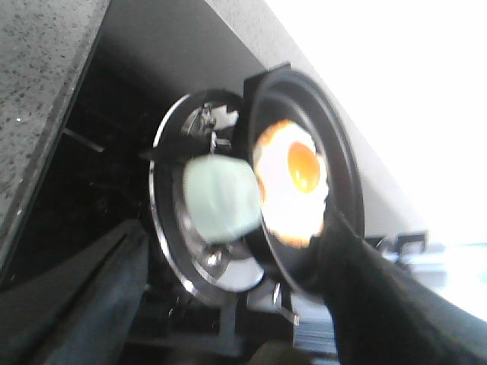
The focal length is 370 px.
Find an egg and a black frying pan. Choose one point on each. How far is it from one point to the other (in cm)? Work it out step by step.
Egg: pixel (290, 170), depth ≈ 27.8 cm
Black frying pan: pixel (279, 94), depth ≈ 28.7 cm
Gap in the image plane ≈ 5.9 cm
Depth gap = 28.7 - 27.8 = 0.9 cm
Straight-line distance = √(gap in the image plane² + depth gap²) = √(5.9² + 0.9²) = 6.0 cm
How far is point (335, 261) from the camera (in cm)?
10.4
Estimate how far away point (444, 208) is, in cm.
93.9
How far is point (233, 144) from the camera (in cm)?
22.0
